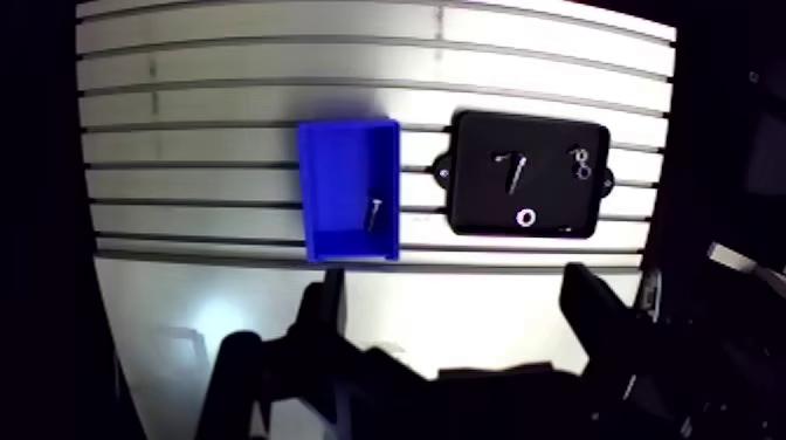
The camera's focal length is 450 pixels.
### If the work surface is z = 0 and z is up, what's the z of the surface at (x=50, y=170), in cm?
It's 4 centimeters up.

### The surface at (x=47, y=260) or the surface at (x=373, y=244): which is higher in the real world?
It's the surface at (x=47, y=260).

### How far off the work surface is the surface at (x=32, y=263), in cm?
It's 10 centimeters up.

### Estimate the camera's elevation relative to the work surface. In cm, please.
It's 52 centimeters up.

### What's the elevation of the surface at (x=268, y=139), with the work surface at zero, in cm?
Its height is 0 centimeters.

